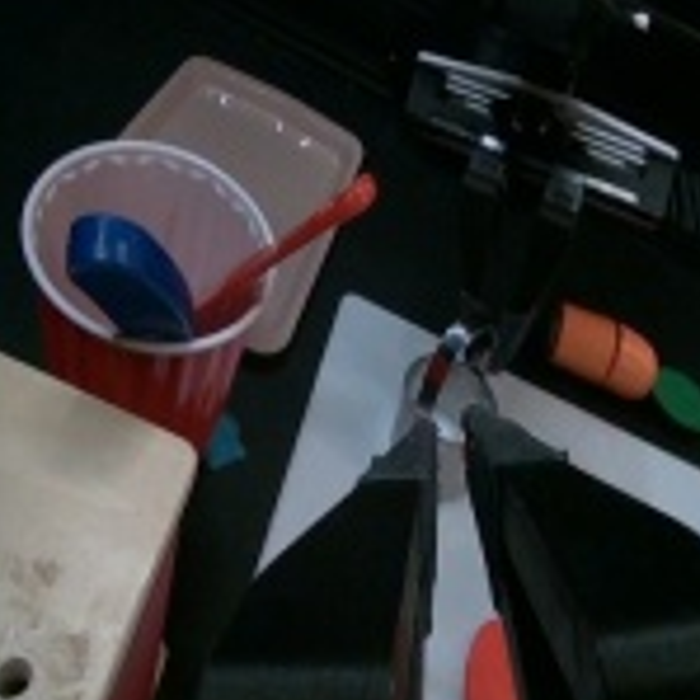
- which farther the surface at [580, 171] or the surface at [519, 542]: surface at [580, 171]
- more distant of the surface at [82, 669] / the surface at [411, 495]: surface at [82, 669]
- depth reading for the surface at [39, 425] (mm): 238
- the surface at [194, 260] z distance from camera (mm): 352
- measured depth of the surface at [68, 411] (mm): 243
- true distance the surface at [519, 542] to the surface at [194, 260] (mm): 271
